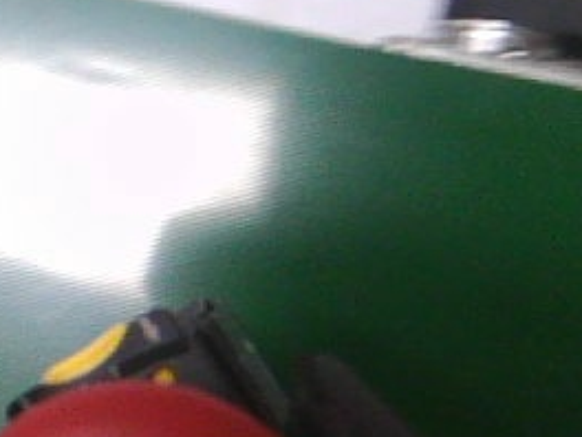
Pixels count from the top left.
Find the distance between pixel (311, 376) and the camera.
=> Looks like 0.111 meters.
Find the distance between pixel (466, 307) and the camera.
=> Looks like 0.213 meters.
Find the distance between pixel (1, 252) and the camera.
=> Looks like 0.211 meters.
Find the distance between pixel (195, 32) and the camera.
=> Looks like 0.213 meters.
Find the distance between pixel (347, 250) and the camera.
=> Looks like 0.213 meters.
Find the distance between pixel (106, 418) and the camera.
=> Looks like 0.096 meters.
